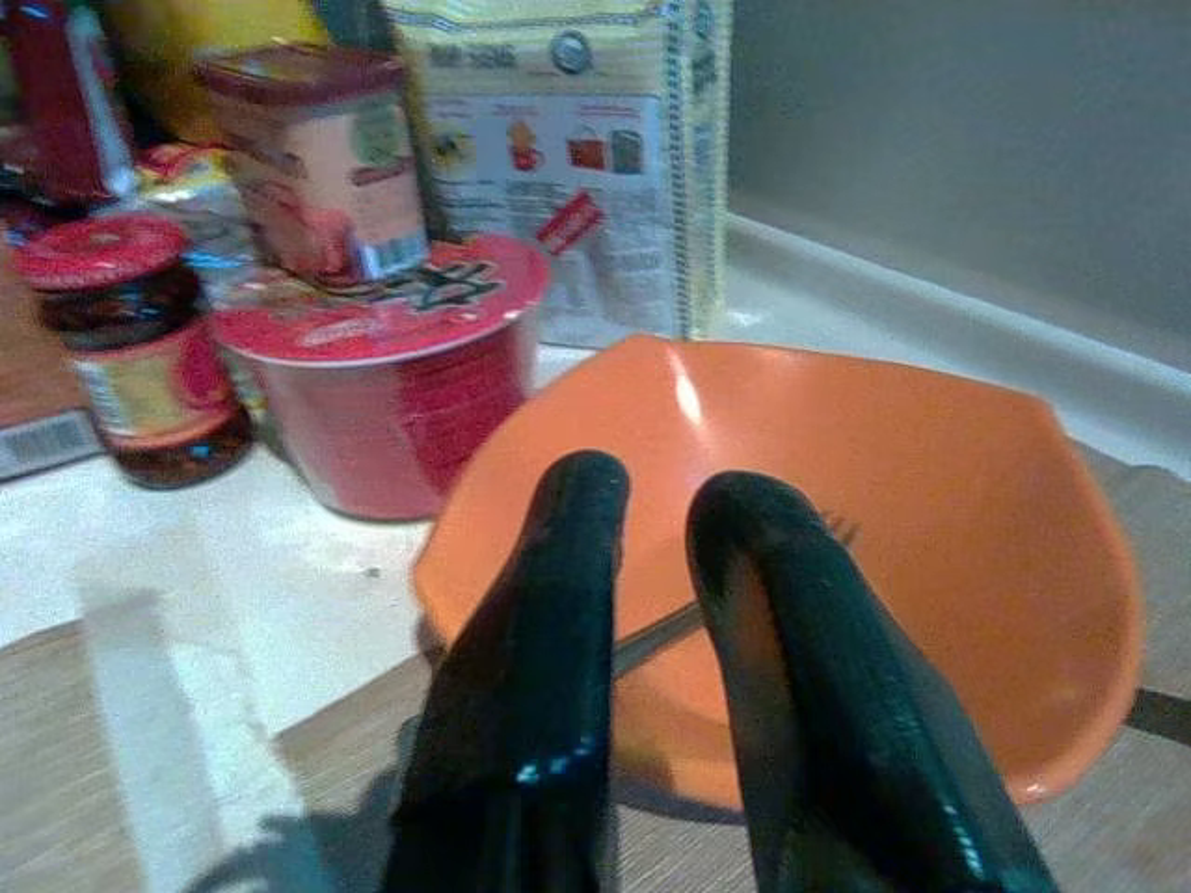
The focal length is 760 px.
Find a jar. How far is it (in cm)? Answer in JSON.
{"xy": [121, 298], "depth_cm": 28.4}
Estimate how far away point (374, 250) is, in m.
0.286
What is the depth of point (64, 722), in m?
0.235
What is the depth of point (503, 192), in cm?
36.3
